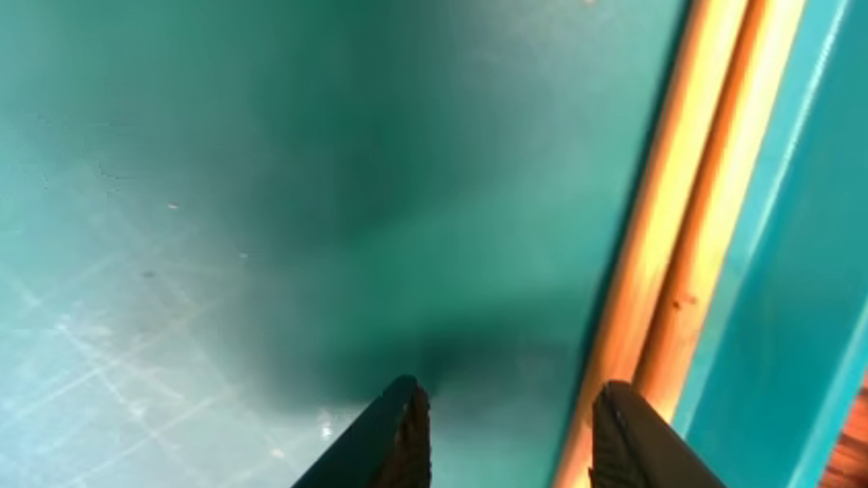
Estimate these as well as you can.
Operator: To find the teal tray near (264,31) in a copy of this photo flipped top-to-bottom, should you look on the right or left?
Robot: Left.
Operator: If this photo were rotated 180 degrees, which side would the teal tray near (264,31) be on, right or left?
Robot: Right.
